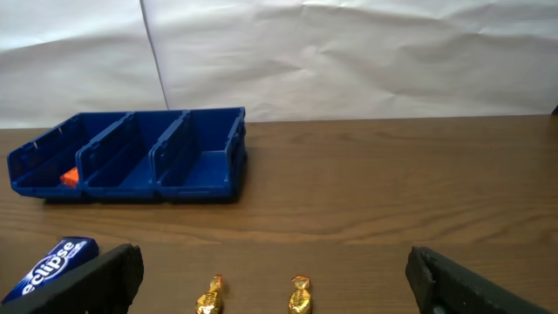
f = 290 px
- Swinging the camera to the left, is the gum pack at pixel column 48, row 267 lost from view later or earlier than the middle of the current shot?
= later
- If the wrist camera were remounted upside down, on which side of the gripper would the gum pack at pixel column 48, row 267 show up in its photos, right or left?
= right
